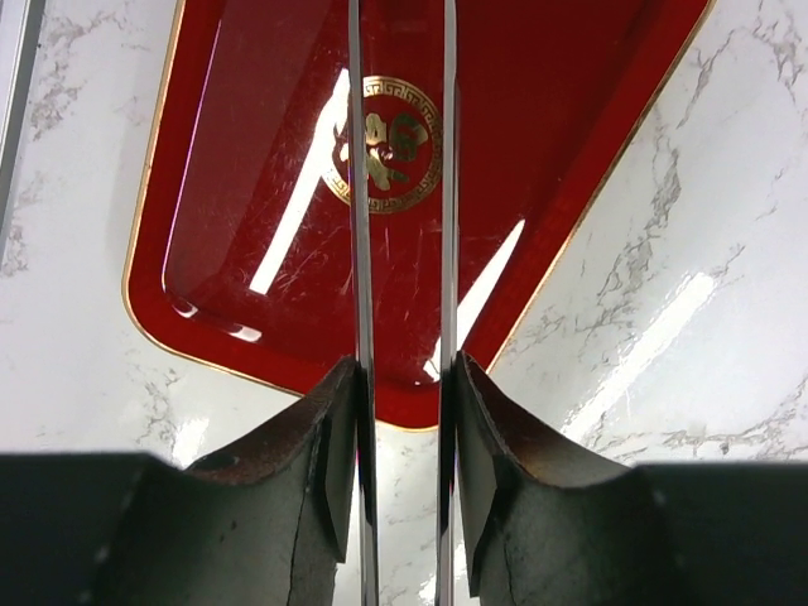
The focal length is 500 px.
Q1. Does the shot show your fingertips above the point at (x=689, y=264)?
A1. no

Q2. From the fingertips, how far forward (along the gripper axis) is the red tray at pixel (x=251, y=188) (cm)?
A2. 9.3 cm

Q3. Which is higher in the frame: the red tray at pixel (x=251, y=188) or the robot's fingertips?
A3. the red tray at pixel (x=251, y=188)

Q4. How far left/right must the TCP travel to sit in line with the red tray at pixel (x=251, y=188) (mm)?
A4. left by 67 mm

